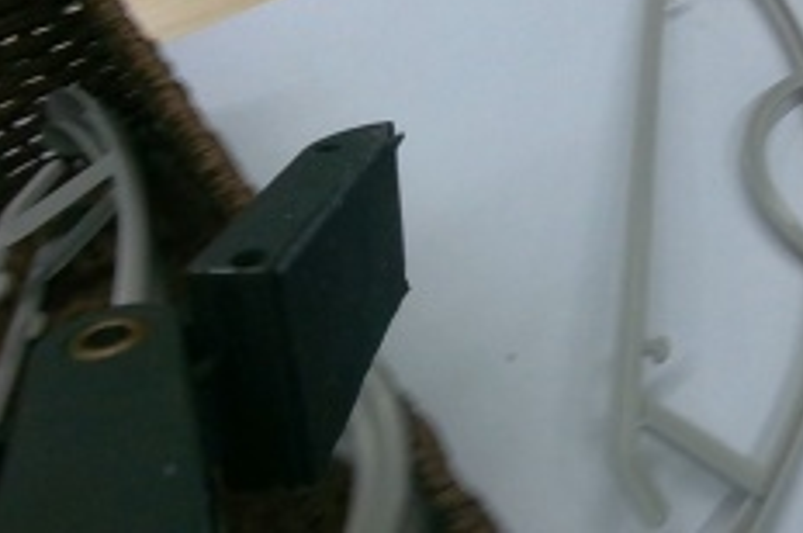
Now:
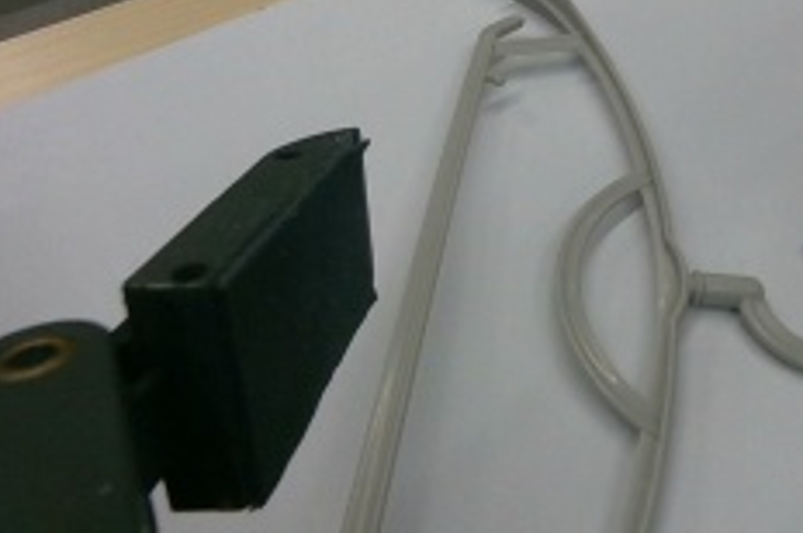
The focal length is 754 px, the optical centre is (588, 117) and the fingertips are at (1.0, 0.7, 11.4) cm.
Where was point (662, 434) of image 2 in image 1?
out of view
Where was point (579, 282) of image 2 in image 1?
[760, 156]
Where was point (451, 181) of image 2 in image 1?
[652, 74]
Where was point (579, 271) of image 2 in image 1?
[759, 149]
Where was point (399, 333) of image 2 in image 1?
[632, 190]
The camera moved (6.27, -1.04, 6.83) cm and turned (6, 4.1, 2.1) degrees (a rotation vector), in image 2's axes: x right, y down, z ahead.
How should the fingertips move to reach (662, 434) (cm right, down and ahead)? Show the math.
Match in image 1: out of view, so can't triangulate
Depth ≈ 24.8 cm
Right of the camera = (x − centre x) × depth / focal length = (662 − 588) × 24.8 / 754 = 2.4 cm
Down from the camera = (y − centre y) × depth / focal length = (434 − 117) × 24.8 / 754 = 10.4 cm
From the fingertips = (right, down, depth) − fingertips = (2.4, 10.4, 24.8) − (1.0, 0.7, 11.4) = (1.4, 9.7, 13.4) cm
Would closing now pinch that exact spot? no
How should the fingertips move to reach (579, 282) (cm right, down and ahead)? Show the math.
Match in image 1: (760, 156)
Lens distortion: small
With the camera's turn undone = (760, 156) rotated by (-6, -4.1, -2.1) degrees = (708, 229)
Parallax in x = 708 − 579 = 129 px
Pixels from centre = 708 − 588 = 120 px
Depth = (focal length × move right − pixels from centre × move ahead) / parallax = (754 × 6.27 − 120 × 6.83) / 129 = (4727.58 − 819.6) / 129 = 3907.98 / 129 = 30.3 cm
Right of the camera = (x − centre x) × depth / focal length = (579 − 588) × 30.3 / 754 = -0.4 cm
Down from the camera = (y − centre y) × depth / focal length = (282 − 117) × 30.3 / 754 = 6.6 cm
From the fingertips = (right, down, depth) − fingertips = (-0.4, 6.6, 30.3) − (1.0, 0.7, 11.4) = (-1.4, 5.9, 18.9) cm
Would closing now pinch that exact spot? no
